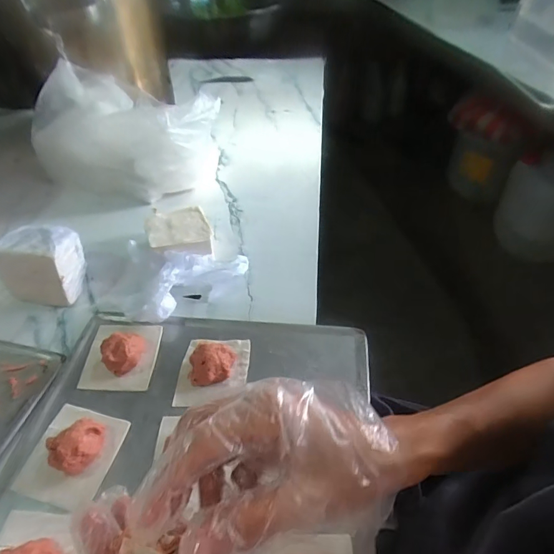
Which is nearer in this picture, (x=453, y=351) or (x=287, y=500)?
(x=287, y=500)

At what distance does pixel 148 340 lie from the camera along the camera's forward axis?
1.525 ft

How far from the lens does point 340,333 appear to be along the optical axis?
460 mm

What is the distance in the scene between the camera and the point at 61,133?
23.83 inches

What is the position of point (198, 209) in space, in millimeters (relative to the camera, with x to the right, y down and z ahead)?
(-114, -98, 575)

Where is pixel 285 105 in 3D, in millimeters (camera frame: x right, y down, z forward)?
(20, -398, 928)

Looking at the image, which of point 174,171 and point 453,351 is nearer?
point 174,171

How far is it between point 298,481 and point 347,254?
63.31 inches

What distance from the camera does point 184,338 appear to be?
1.537ft

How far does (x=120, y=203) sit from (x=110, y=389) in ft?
1.176

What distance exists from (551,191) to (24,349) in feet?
5.457

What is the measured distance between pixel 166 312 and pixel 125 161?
26.5 cm

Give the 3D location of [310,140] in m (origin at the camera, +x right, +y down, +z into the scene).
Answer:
(0.072, -0.293, 0.860)

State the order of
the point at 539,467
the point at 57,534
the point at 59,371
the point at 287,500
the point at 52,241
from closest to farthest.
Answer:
the point at 287,500 < the point at 539,467 < the point at 57,534 < the point at 59,371 < the point at 52,241

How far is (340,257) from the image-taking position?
1.732 m

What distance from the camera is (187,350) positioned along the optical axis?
457 millimetres

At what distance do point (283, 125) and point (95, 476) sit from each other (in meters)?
0.758

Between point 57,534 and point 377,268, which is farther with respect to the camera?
point 377,268

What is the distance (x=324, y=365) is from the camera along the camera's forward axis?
1.437 ft

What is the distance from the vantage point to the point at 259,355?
1.471ft

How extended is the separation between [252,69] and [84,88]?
56.7 centimetres

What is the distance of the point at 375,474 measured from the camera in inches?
7.83

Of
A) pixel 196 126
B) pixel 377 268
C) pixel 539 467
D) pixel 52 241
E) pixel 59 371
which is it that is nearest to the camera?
pixel 539 467
